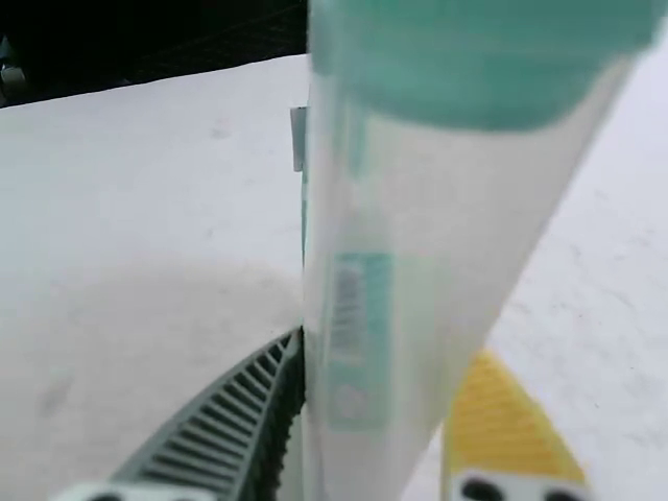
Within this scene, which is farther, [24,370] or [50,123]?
[50,123]

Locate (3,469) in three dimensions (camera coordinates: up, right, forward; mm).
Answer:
(-99, -149, 211)

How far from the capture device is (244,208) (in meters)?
0.326

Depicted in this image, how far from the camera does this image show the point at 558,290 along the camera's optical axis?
0.930 ft

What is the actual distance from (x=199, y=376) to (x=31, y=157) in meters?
0.239

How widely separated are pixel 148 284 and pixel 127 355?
0.047 meters

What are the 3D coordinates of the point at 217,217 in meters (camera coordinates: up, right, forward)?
(0.022, -0.079, 0.320)

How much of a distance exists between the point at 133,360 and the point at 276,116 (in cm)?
23.6

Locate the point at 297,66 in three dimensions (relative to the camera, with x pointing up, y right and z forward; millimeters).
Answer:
(177, -35, 456)

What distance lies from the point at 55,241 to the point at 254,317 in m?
0.144

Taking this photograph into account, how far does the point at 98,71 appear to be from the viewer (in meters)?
0.626

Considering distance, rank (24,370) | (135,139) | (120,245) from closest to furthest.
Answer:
(24,370) < (120,245) < (135,139)

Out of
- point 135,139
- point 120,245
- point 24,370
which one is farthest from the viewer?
point 135,139

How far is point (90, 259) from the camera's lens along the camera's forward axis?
293mm

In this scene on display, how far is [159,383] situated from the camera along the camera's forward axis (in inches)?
9.44

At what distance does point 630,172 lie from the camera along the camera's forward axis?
361 millimetres

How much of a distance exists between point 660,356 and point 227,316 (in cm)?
23.8

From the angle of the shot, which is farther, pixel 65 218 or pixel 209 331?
pixel 65 218

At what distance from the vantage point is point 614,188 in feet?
1.141

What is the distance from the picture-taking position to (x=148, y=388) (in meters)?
0.238

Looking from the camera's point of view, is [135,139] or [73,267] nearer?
[73,267]

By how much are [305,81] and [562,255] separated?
0.271 metres

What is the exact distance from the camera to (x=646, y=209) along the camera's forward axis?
1.096 ft
